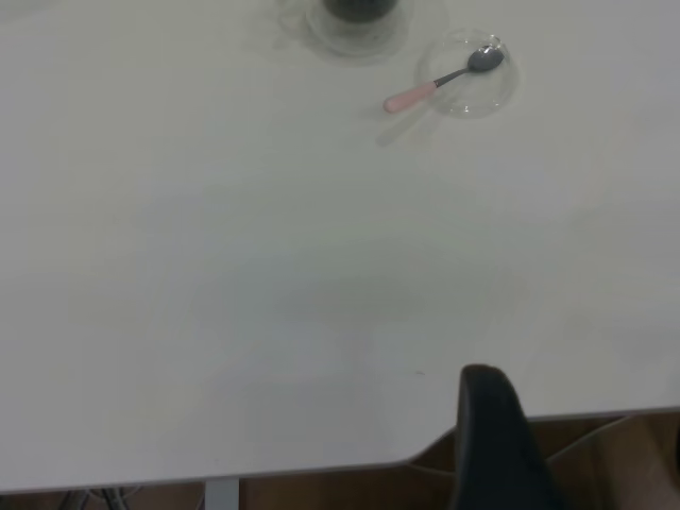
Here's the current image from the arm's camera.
- Checking: how far is the spoon at pixel (420, 96) from the spot at pixel (424, 194)?
- Approximately 10.0 cm.
- At what distance from the camera does the spot at pixel (477, 325) appear?
- Approximately 48.7 cm.
- What distance separates the spot at pixel (639, 461) from the spot at pixel (477, 325)?
- Approximately 99.5 cm.
